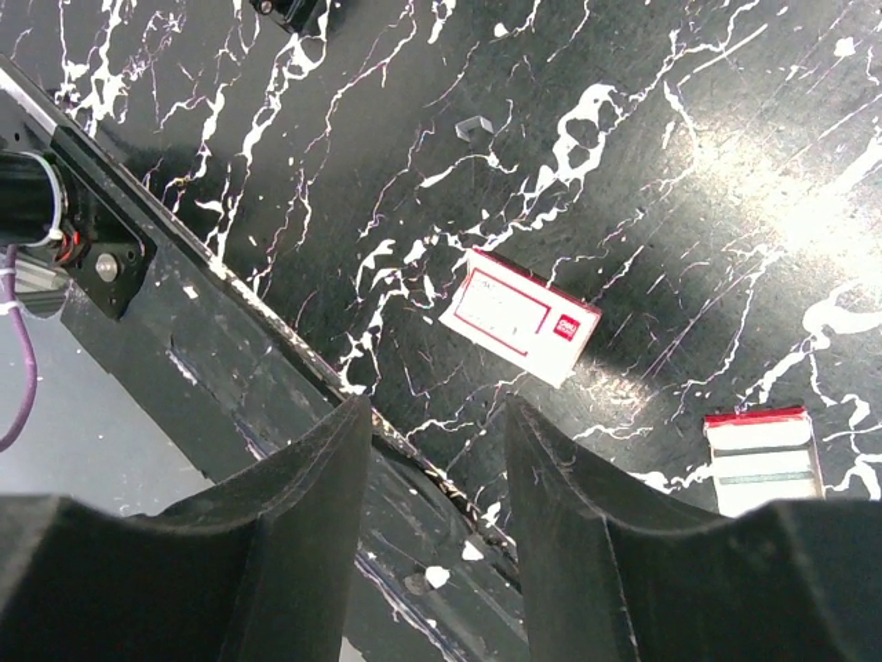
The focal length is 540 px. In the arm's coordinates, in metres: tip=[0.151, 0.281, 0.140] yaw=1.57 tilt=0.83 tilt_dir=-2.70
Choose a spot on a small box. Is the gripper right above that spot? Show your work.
Small box: pixel (506, 311)
Spot straight below the gripper: (541, 349)
Error right in the picture: about -0.017 m
Error up in the picture: about 0.018 m
Picture right, in the arm's axes = (cos(yaw), sin(yaw)) = (cos(1.57), sin(1.57)) = (0.001, 1.000)
Picture up, in the arm's axes = (-sin(yaw), cos(yaw)) = (-1.000, 0.001)
Move = error right * picture right + error up * picture up = -0.017 * (0.001, 1.000) + 0.018 * (-1.000, 0.001) = (-0.018, -0.017) m
Goal = tip + move = (0.151, 0.281) + (-0.018, -0.017) = (0.133, 0.264) m
Length of the move = sqrt((-0.018)^2 + (-0.017)^2) = 0.025 m
Lined up (within 0.02 m)? 0.025 >= 0.02, so no
